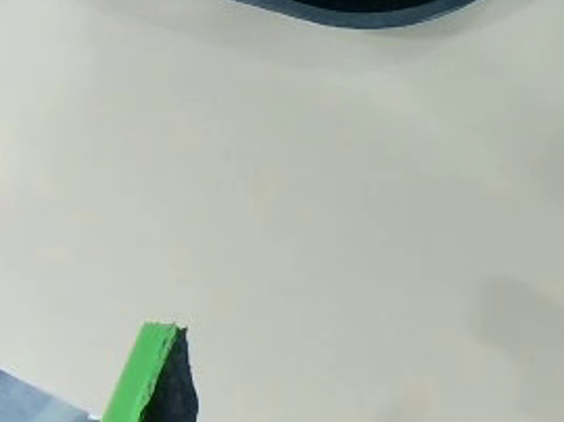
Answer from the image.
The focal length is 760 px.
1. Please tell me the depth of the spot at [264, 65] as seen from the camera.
approximately 0.224 metres
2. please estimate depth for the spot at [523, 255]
approximately 0.216 metres
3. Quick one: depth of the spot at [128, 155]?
approximately 0.243 metres
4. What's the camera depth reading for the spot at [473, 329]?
approximately 0.227 metres
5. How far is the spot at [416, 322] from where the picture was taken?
approximately 0.231 metres
